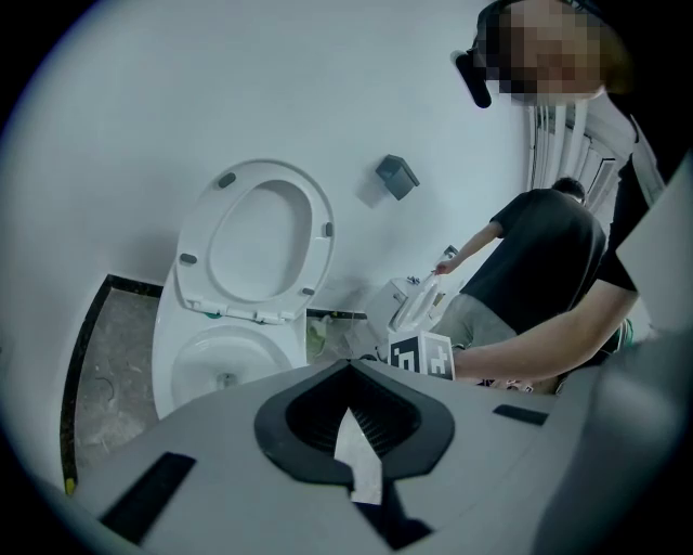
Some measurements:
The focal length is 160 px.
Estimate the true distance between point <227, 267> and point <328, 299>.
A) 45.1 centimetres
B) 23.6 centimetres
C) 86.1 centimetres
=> C
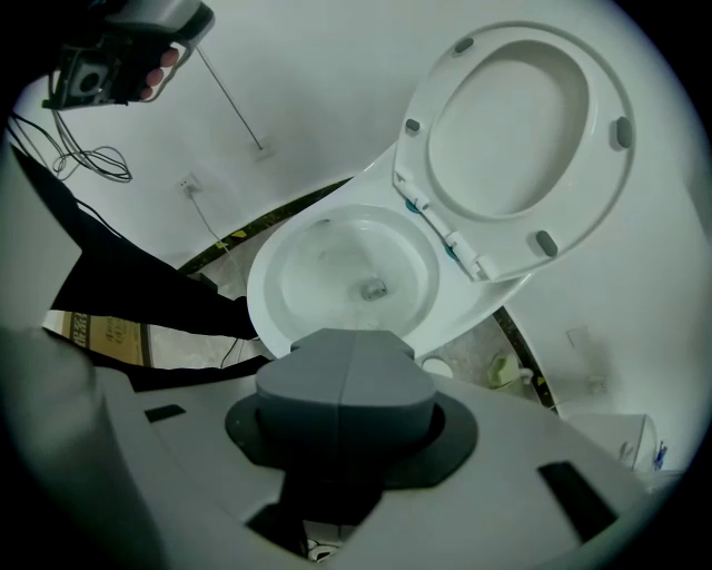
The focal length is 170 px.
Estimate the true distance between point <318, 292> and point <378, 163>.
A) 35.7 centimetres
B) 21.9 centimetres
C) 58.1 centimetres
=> A
